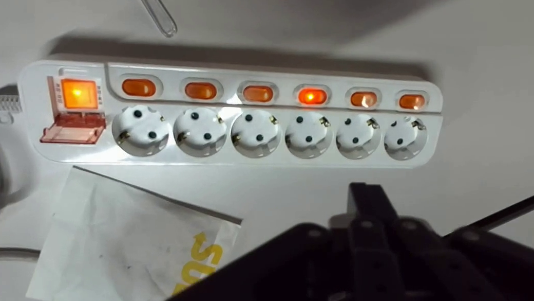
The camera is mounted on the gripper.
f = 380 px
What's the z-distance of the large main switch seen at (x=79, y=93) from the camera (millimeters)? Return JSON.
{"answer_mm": 259}
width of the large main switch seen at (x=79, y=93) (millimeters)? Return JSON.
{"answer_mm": 22}
